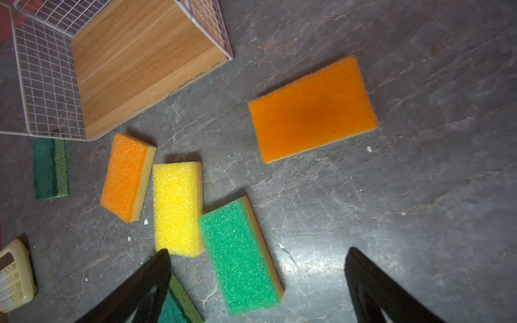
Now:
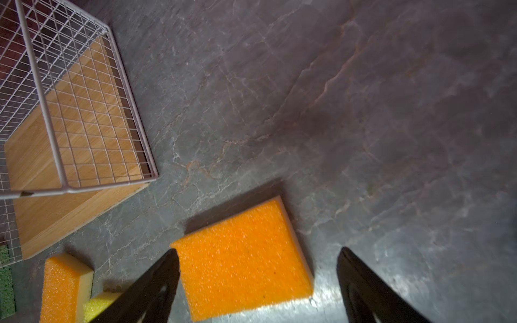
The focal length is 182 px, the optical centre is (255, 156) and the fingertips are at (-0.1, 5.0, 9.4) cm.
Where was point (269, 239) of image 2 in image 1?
[345, 85]
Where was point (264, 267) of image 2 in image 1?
[337, 110]
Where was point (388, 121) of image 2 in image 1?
out of view
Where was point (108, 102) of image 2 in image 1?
out of view
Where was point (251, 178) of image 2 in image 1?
[325, 52]
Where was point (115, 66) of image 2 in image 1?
out of view
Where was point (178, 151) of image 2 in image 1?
[256, 34]
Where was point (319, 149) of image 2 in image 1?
[392, 23]
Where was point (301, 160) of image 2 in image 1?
[375, 33]
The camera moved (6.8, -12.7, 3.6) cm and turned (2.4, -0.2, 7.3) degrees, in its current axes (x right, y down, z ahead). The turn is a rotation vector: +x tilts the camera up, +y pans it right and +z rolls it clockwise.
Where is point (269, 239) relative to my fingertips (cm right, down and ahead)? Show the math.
Same point in image 1: (345, 85)
Lens distortion: small
With the camera's turn undone = (345, 85) rotated by (-2.4, 0.2, -7.3) degrees = (335, 83)
Disparity in y = 83 − 239 = -156 px
Pixels from centre = 83 − 156 = -73 px
Depth = (focal length × move down − pixels from centre × move ahead) ÷ disparity = (182 × (-12.7) − (-73) × 3.6) ÷ (-156) = (-2311.4 − (-262.8)) ÷ (-156) = -2048.6 ÷ (-156) = 13.1 cm
Right of the camera ≈ 1.0 cm
Down from the camera ≈ 5.6 cm
From the fingertips = (right, down, depth) − fingertips = (1.0, 5.6, 13.1) − (-0.1, 5.0, 9.4) = (1.1, 0.6, 3.7) cm
Between the fingers? no
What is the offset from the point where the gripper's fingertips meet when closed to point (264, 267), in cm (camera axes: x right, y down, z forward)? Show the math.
Same point in image 1: (337, 110)
Lens distortion: small
With the camera's turn undone = (337, 110) rotated by (-2.4, 0.2, -7.3) degrees = (331, 108)
Disparity in y = 108 − 267 = -159 px
Pixels from centre = 108 − 156 = -48 px
Depth = (focal length × move down − pixels from centre × move ahead) ÷ disparity = (182 × (-12.7) − (-48) × 3.6) ÷ (-159) = (-2311.4 − (-172.8)) ÷ (-159) = -2138.6 ÷ (-159) = 13.5 cm
Right of the camera ≈ 0.7 cm
Down from the camera ≈ 7.7 cm
From the fingertips = (right, down, depth) − fingertips = (0.7, 7.7, 13.5) − (-0.1, 5.0, 9.4) = (0.8, 2.7, 4.1) cm
Between the fingers? no
